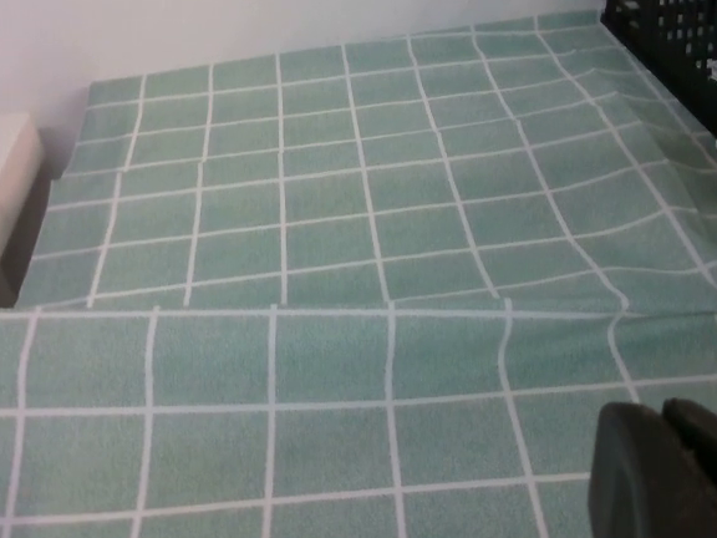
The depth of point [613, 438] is 10.5 centimeters.
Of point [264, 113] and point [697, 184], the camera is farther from point [264, 113].
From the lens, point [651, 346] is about 31.8 centimeters away.
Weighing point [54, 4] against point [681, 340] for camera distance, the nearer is point [681, 340].
